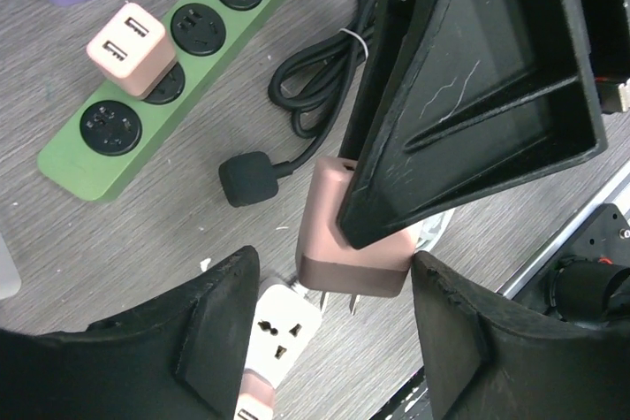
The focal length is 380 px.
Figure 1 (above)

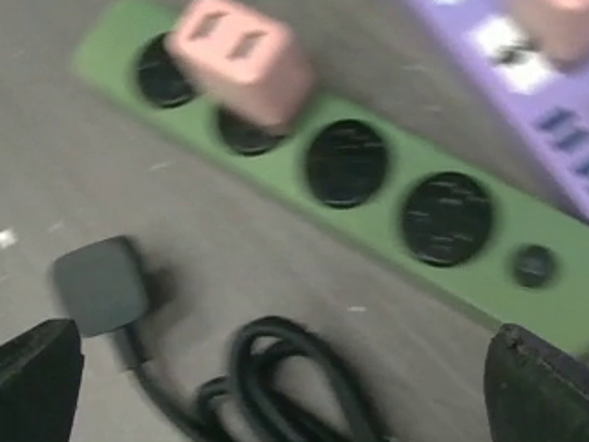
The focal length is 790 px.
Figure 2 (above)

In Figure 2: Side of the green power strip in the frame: right.
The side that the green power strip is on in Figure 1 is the left.
